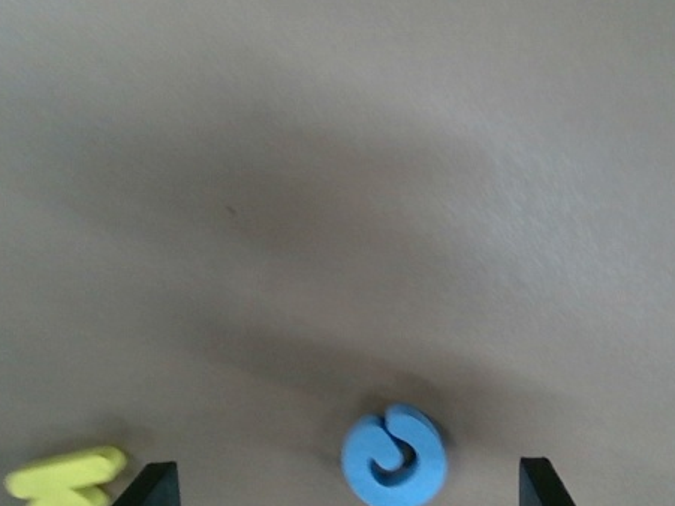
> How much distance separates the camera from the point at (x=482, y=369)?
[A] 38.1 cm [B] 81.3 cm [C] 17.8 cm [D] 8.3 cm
[C]
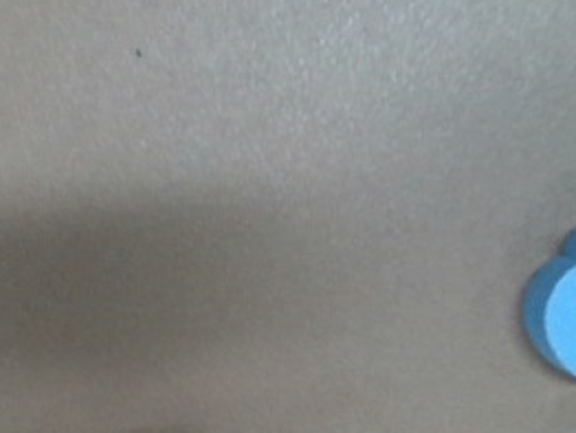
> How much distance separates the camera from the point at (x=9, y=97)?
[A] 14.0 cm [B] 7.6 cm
[A]
